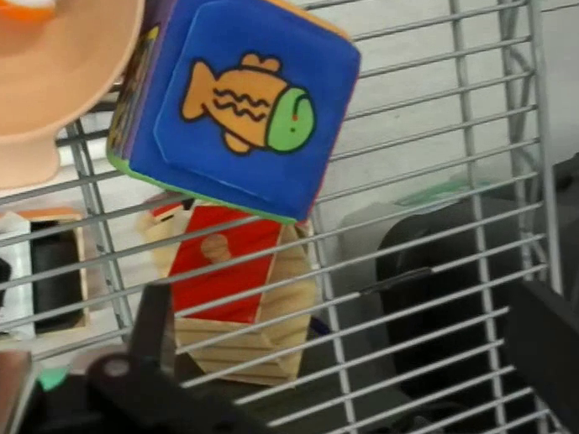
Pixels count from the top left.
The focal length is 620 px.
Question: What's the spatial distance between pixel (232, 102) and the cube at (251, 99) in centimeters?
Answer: 0.8 centimetres.

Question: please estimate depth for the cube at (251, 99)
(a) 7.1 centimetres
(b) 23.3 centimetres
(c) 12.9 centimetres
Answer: (b) 23.3 centimetres

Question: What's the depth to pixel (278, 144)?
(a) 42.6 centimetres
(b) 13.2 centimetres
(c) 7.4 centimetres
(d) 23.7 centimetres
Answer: (d) 23.7 centimetres

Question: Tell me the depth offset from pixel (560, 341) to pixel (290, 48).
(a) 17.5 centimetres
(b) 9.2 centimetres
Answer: (b) 9.2 centimetres

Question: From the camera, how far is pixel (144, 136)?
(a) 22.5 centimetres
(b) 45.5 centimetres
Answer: (a) 22.5 centimetres

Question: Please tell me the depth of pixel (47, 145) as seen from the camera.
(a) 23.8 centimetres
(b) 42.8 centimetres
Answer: (a) 23.8 centimetres

